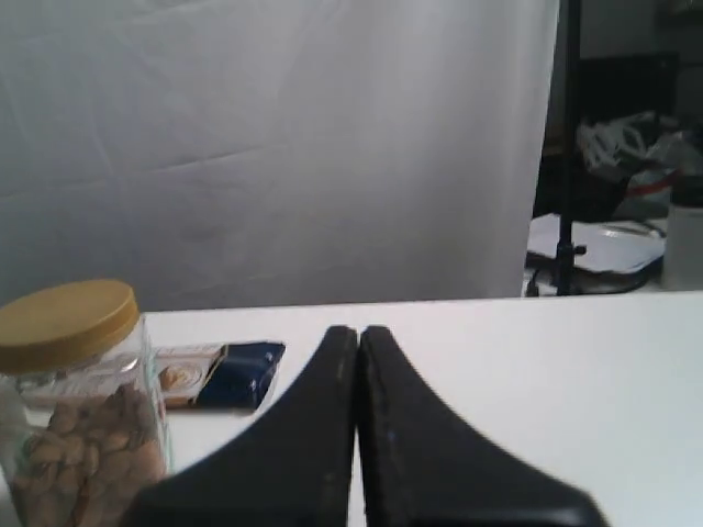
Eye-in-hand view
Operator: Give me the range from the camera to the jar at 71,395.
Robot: Approx. 13.5 inches
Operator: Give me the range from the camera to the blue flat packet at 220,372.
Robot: Approx. 20.9 inches
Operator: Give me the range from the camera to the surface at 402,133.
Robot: Approx. 37.3 inches
